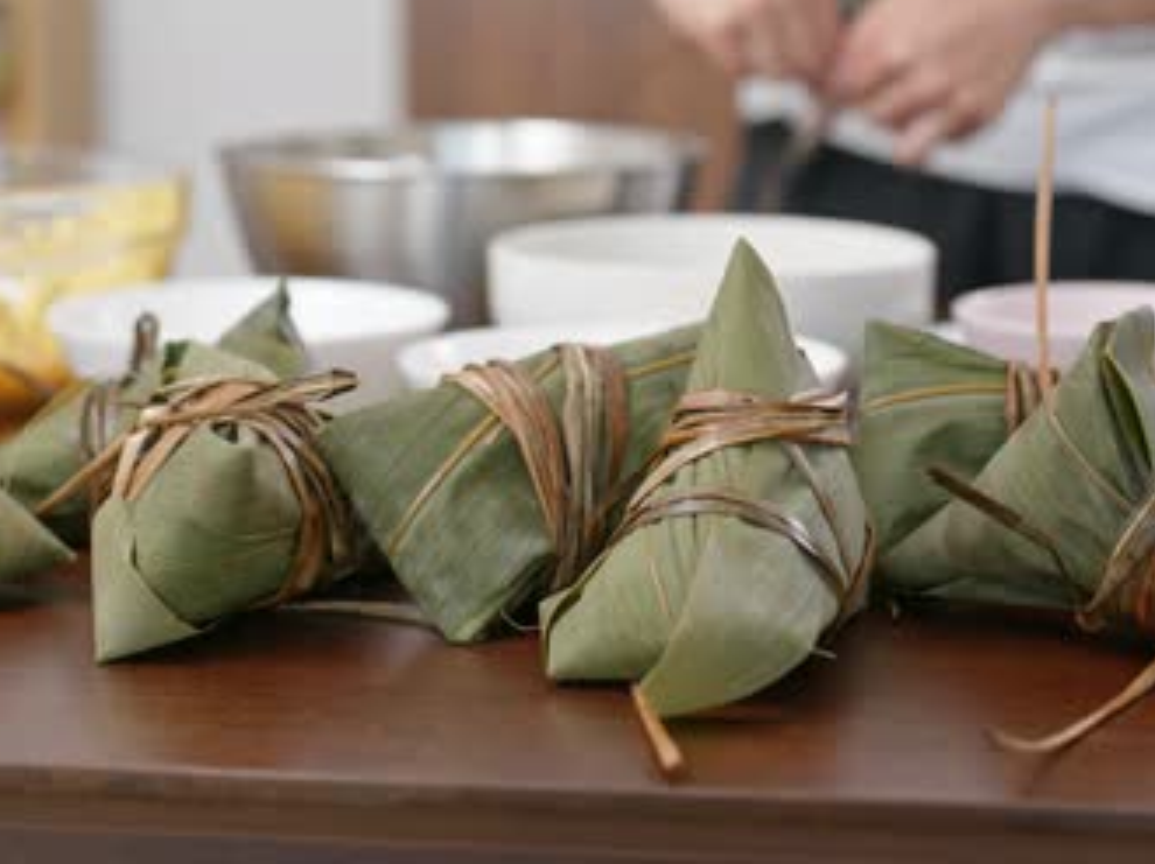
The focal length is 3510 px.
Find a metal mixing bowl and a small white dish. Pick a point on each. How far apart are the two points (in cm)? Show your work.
Metal mixing bowl: pixel (439, 194), depth ≈ 170.6 cm
Small white dish: pixel (554, 334), depth ≈ 146.9 cm
Difference in the image plane ≈ 8.6 cm
Depth difference = 170.6 − 146.9 = 23.7 cm
Total distance = √(difference in the image plane² + depth difference²) = √(8.6² + 23.7²) = 25.2 cm
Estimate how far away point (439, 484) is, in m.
1.215
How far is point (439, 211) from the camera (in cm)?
170.8
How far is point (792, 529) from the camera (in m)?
1.157
